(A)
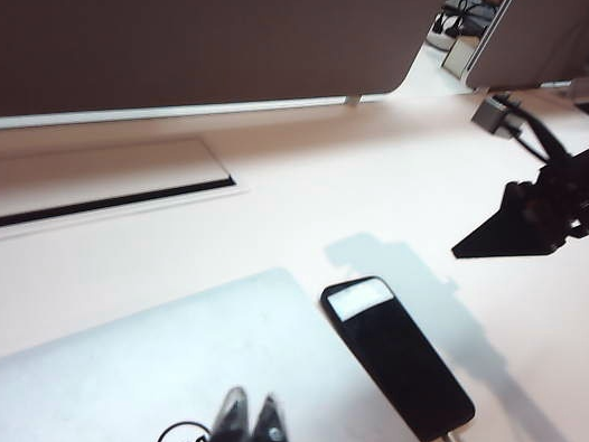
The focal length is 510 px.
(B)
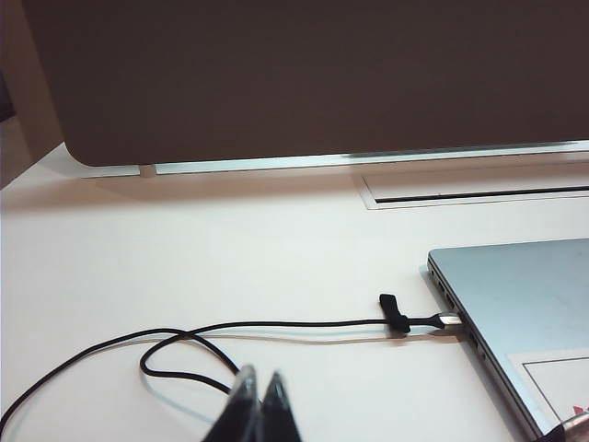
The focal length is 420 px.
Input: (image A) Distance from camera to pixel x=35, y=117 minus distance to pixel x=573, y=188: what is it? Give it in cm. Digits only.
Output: 20.5
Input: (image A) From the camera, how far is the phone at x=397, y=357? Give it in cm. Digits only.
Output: 45.6
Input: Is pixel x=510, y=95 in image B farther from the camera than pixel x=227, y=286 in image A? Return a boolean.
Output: true
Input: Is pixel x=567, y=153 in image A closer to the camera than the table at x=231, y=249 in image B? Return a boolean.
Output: true
